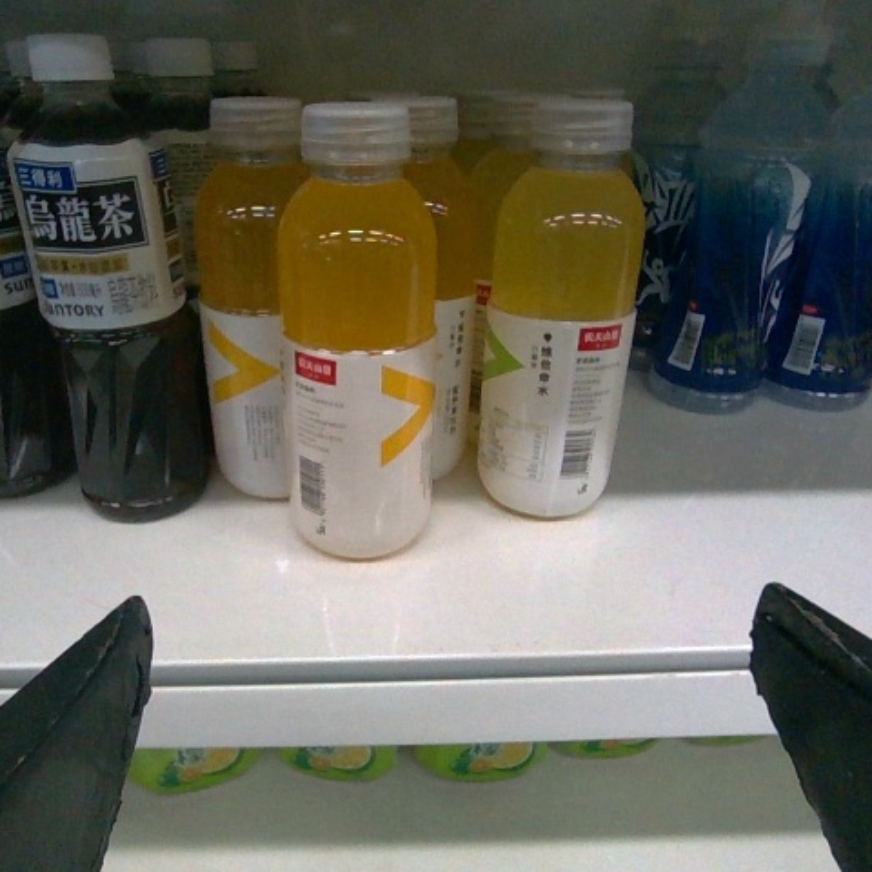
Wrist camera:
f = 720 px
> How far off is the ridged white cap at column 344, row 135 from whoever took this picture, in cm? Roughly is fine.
Roughly 26cm.
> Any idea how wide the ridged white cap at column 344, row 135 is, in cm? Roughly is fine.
Roughly 2cm.
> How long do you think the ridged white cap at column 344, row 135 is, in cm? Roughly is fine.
Roughly 4cm.
